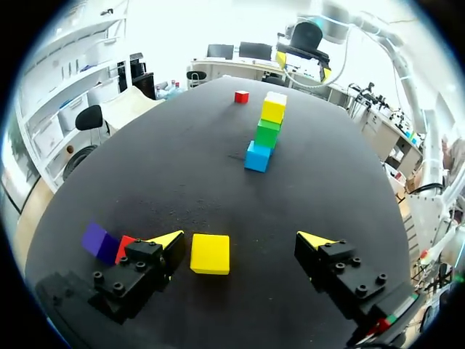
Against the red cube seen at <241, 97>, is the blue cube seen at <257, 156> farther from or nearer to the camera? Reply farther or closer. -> closer
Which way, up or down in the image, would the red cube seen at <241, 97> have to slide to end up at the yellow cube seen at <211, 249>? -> down
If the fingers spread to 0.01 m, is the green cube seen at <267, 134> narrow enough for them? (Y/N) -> N
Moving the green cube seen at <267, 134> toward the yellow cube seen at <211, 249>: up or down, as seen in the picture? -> down
